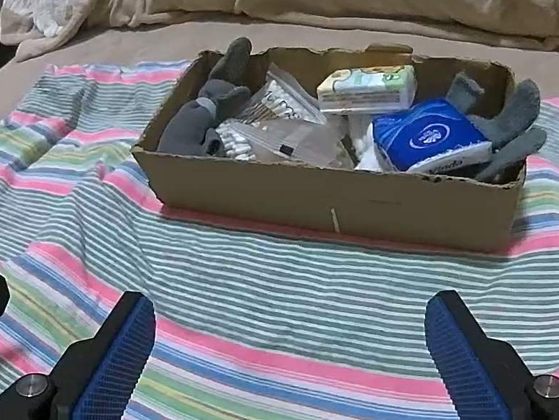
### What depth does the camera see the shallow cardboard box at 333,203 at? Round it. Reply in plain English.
It's roughly 27 cm from the lens.

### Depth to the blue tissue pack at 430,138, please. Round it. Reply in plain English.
I'd estimate 24 cm.

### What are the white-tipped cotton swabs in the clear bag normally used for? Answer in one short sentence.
They are normally used for gentle cleaning or for dabbing on things like ointment or make-up.

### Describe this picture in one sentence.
An open cardboard box holding grey cloth items, cotton swabs in a clear bag and soft packs sits on a colourful striped cloth, with two gripper fingers at the bottom of the view.

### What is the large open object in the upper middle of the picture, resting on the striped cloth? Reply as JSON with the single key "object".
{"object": "cardboard box"}

